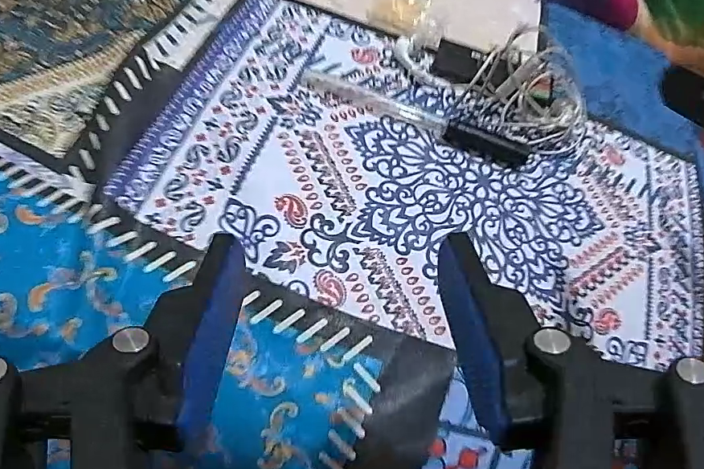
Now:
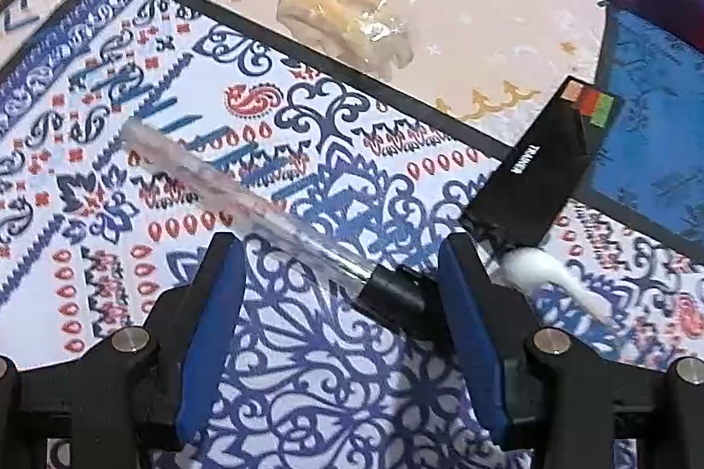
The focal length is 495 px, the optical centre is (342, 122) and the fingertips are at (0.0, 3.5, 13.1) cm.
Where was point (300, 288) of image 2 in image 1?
[414, 137]
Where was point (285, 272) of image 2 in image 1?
[405, 130]
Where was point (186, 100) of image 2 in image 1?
[330, 57]
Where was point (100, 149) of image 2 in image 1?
[289, 83]
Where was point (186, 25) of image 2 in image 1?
[315, 19]
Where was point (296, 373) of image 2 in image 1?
[422, 174]
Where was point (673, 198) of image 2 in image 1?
[591, 98]
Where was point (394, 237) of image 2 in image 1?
[452, 112]
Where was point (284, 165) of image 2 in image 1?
[391, 84]
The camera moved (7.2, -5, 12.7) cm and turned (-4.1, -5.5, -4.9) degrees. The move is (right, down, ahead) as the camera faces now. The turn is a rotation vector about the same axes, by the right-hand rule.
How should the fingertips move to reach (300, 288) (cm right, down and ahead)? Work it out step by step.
Same point in image 1: (414, 137)
Lens distortion: small
With the camera's turn undone = (414, 137) rotated by (4.1, 5.5, 4.9) degrees = (463, 110)
Disparity in y = 110 - 288 = -178 px
Pixels from centre = 110 - 122 = -12 px
Depth = (focal length · move down - pixels from centre · move ahead) / disparity = (495 · (-5) - (-12) · 12.7) / (-178) = (-2475 - (-152.4)) / (-178) = -2322.6 / (-178) = 13.0 cm
Right of the camera ≈ -1.2 cm
Down from the camera ≈ 4.6 cm
Offset = (right, down, depth) - fingertips = (-1.2, 4.6, 13.0) - (0.0, 3.5, 13.1) = (-1.2, 1.1, -0.1) cm
Between the fingers? maybe
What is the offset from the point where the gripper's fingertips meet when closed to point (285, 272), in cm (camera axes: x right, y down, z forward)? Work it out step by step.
Same point in image 1: (405, 130)
Lens distortion: small
With the camera's turn undone = (405, 130) rotated by (4.1, 5.5, 4.9) degrees = (455, 102)
Disparity in x = 455 - 285 = 170 px
Pixels from centre = 455 - 342 = 113 px
Depth = (focal length · move right - pixels from centre · move ahead) / disparity = (495 · 7.2 - 113 · 12.7) / 170 = (3564 - 1435.1) / 170 = 2128.9 / 170 = 12.5 cm
Right of the camera = (x - centre x) · depth / focal length = (285 - 342) · 12.5 / 495 = -1.4 cm
Down from the camera = (y - centre y) · depth / focal length = (272 - 122) · 12.5 / 495 = 3.8 cm
Offset = (right, down, depth) - fingertips = (-1.4, 3.8, 12.5) - (0.0, 3.5, 13.1) = (-1.4, 0.3, -0.6) cm
Between the fingers? yes
